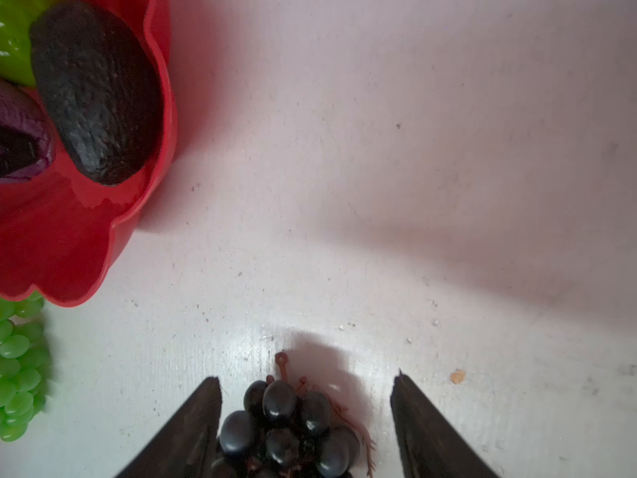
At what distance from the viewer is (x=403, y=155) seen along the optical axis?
0.448ft

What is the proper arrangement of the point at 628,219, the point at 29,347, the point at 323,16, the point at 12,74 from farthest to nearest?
the point at 29,347 > the point at 12,74 > the point at 323,16 > the point at 628,219

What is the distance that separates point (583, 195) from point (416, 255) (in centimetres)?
7.1

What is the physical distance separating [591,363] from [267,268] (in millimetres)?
162

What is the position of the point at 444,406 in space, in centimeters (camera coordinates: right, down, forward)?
(6.6, 8.1, 14.2)

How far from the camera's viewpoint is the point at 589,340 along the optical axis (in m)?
0.120

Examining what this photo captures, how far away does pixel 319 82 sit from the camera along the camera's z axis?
0.146m

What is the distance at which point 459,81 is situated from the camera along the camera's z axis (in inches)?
4.97

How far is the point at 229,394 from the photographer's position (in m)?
0.185

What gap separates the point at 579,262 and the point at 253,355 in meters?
0.177

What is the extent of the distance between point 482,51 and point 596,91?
0.152ft

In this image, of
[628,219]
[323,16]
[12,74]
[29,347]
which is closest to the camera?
[628,219]

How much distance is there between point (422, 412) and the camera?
0.256 ft

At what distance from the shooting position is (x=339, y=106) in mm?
144

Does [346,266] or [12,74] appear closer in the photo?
[346,266]

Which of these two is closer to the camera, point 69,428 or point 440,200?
point 440,200

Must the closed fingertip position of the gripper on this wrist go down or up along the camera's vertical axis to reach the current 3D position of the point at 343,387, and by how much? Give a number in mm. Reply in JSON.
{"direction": "down", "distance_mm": 31}

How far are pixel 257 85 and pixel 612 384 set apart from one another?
219 millimetres

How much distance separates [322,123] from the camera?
0.482ft

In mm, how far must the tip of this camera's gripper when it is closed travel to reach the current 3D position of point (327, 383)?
73

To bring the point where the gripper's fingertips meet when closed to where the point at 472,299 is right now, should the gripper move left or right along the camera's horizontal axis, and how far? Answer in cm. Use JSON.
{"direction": "right", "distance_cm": 7.7}

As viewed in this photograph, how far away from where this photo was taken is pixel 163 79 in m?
0.113

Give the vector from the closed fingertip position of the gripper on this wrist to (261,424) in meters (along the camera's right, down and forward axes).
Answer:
(-0.028, 0.040, 0.044)

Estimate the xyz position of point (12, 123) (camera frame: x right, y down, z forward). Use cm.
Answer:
(-20.1, -7.1, 16.9)

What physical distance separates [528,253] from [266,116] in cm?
14.9

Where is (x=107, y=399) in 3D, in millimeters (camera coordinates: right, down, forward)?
(-186, 132, 230)
